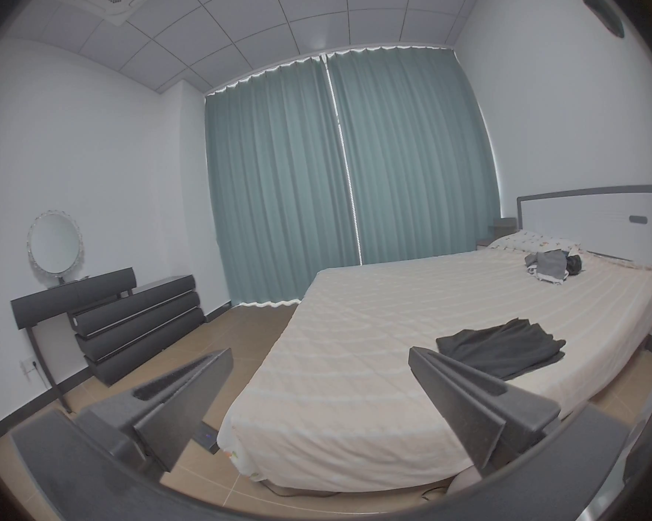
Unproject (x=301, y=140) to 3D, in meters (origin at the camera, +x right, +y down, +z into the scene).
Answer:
(-0.256, -1.278, 1.838)

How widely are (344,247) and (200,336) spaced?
5.465ft

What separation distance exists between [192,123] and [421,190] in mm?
2750

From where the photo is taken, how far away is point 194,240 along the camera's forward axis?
5.888 feet

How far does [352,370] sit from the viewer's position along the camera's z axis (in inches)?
16.77

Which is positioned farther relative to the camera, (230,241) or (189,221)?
(230,241)

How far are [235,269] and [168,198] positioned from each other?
1112mm

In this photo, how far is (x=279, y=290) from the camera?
2187 mm

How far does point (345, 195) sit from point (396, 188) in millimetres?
522

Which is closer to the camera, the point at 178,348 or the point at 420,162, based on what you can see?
the point at 178,348

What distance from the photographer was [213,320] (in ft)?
6.17

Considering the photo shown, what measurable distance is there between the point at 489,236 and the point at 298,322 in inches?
89.62

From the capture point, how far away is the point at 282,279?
2152mm

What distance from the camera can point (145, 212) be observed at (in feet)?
4.74

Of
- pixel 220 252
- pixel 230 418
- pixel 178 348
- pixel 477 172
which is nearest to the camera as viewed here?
pixel 230 418

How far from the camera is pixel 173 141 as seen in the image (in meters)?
1.52

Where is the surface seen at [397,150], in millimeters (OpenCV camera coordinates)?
(735, -1123, 1736)

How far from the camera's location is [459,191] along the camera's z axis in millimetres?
1728

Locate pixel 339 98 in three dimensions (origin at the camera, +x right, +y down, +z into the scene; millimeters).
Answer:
(161, -1747, 1697)

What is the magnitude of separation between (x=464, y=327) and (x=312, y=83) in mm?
2566

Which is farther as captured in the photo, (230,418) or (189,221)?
(189,221)

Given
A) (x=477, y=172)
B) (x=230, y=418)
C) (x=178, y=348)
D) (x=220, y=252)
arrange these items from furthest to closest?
(x=220, y=252)
(x=477, y=172)
(x=178, y=348)
(x=230, y=418)

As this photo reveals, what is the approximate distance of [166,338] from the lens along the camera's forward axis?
1.30m
